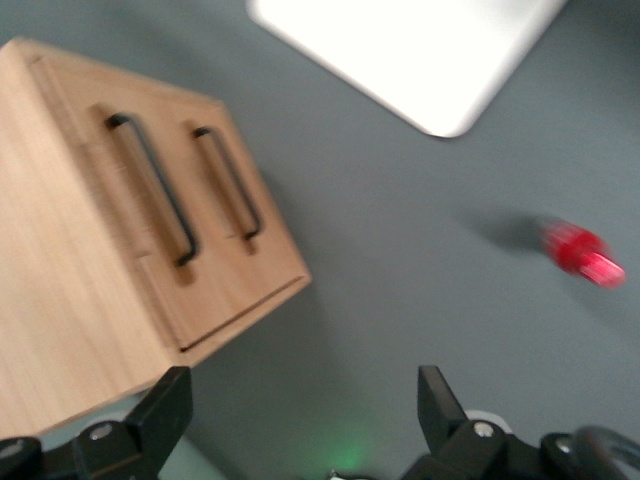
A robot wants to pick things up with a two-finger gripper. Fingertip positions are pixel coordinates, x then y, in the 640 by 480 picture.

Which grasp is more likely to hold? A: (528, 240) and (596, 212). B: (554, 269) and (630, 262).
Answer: B

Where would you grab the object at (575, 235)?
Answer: [[552, 266], [631, 254]]

